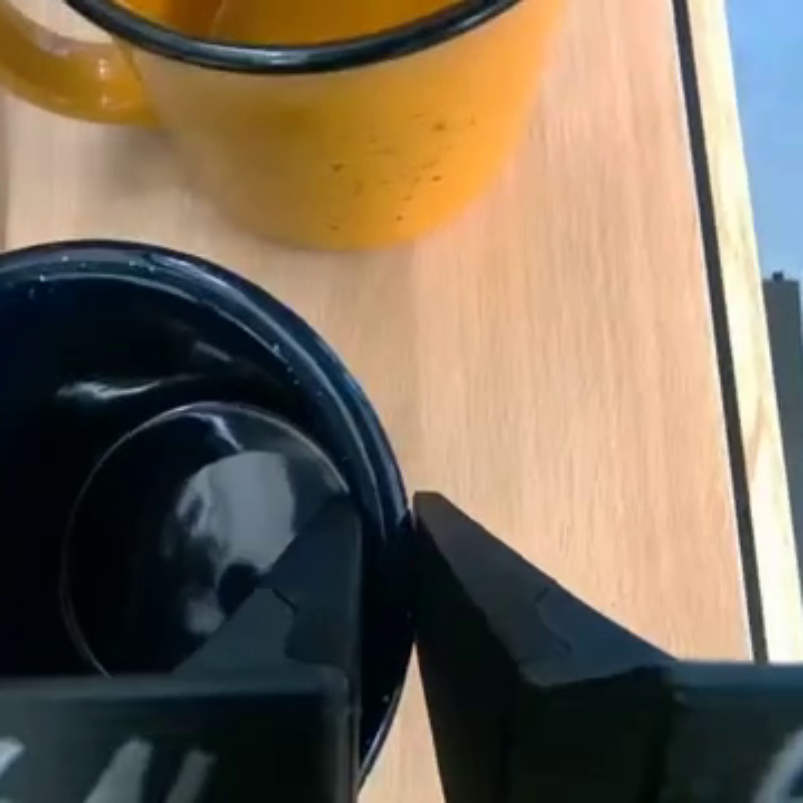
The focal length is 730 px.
As seen in the frame, on which horizontal side of the handle are the fingertips?

Right

If the robot picked up the handle and set it down at the amber mug, would the object move farther from the camera or closer to the camera?

Closer

Which way along the image's horizontal axis does the amber mug need to go to meet the handle? Reply with left or right.

Left

